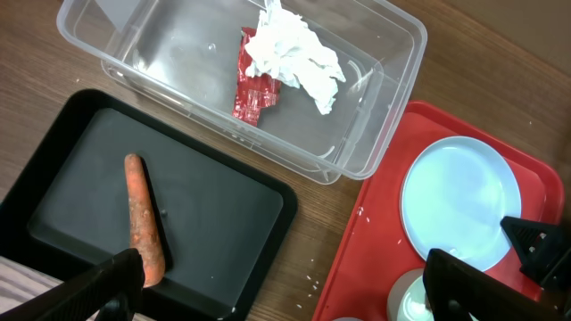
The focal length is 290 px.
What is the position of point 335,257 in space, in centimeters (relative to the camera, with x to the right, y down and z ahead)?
(6.3, 12.2, 36.7)

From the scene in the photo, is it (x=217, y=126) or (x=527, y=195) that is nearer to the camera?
(x=217, y=126)

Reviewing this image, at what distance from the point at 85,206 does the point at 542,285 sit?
0.528m

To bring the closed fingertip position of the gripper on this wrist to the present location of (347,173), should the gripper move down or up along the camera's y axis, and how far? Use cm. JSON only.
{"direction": "up", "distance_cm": 2.2}

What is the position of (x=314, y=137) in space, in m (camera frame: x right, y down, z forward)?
(0.036, -0.031, 0.375)

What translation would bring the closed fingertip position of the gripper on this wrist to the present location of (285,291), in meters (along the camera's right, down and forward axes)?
(0.000, 0.127, 0.264)

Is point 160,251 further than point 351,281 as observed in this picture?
No

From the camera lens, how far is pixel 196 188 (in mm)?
349

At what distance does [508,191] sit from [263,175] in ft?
1.156

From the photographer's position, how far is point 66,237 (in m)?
0.320

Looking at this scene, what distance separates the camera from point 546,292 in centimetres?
42.1

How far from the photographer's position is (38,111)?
32.7 cm

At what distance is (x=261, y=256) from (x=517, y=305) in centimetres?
31.6

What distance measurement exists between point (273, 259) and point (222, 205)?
8.9 cm

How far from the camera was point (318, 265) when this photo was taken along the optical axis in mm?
369

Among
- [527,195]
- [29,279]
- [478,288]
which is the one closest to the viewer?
[478,288]

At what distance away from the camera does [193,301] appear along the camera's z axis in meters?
0.339

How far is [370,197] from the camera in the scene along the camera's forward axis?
1.262ft

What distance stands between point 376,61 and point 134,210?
35.1cm

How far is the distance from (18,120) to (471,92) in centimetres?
59.1

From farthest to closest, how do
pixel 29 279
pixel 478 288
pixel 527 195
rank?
pixel 527 195, pixel 29 279, pixel 478 288

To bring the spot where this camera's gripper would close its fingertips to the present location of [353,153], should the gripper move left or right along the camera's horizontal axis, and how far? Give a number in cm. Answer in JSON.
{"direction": "right", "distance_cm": 8.6}

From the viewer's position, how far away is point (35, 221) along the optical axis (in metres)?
0.316

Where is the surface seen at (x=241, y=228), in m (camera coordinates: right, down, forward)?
(-0.055, 0.082, 0.354)

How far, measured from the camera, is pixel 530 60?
0.454 meters

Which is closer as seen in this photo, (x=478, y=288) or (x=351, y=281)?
(x=478, y=288)

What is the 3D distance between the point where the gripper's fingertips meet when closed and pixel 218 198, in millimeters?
269
